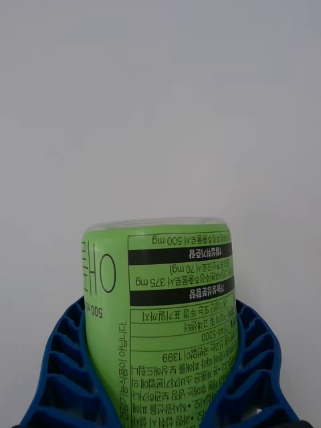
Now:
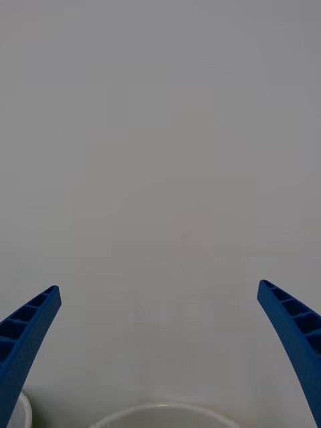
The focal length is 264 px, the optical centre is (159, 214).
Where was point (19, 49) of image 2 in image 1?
out of view
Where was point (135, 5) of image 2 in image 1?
out of view
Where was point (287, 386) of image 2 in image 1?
out of view
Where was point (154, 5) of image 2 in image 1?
out of view
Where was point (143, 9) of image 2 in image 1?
out of view
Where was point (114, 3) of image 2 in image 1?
out of view
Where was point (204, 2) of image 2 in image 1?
out of view
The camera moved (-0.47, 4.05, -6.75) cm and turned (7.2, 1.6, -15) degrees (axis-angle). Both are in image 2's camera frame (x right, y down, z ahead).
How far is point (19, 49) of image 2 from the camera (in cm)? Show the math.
In image 1: out of view, so can't triangulate
Depth ≈ 36.2 cm
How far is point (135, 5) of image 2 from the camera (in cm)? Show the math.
In image 1: out of view, so can't triangulate
Depth ≈ 33.2 cm
